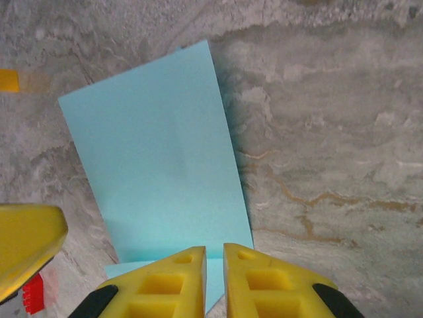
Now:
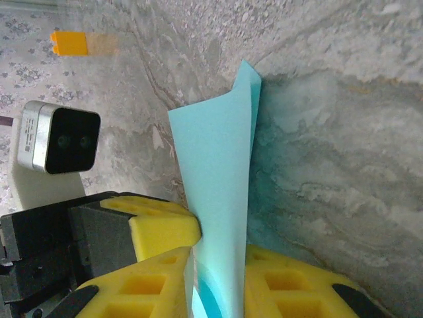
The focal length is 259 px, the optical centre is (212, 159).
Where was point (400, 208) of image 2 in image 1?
[245, 92]
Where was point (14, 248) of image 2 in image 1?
out of view
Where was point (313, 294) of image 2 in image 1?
on the gripper
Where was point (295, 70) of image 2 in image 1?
[190, 41]
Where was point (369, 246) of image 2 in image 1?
[238, 122]
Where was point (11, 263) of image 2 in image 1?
out of view
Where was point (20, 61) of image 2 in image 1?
out of view
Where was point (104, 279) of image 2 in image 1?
on the gripper
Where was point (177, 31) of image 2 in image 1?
[115, 41]
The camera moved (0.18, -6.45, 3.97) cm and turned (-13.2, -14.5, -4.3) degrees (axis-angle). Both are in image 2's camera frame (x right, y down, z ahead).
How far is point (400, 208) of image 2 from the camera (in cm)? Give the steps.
Match in image 1: (245, 92)
Lens distortion: small
Without the rotation = (245, 92) rotated by (13.2, 14.5, 4.3) degrees = (331, 21)
Parallax in y = 21 - 208 = -187 px
Pixels from centre = 21 - 159 = -138 px
Depth = (focal length · move down - pixels from centre · move ahead) / parallax = (259 · (-6.45) - (-138) · 3.97) / (-187) = (-1670.55 - (-547.86)) / (-187) = -1122.69 / (-187) = 6.0 cm
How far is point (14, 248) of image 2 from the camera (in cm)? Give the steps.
Match in image 1: out of view, so can't triangulate
Depth by eye ≈ 13.0 cm
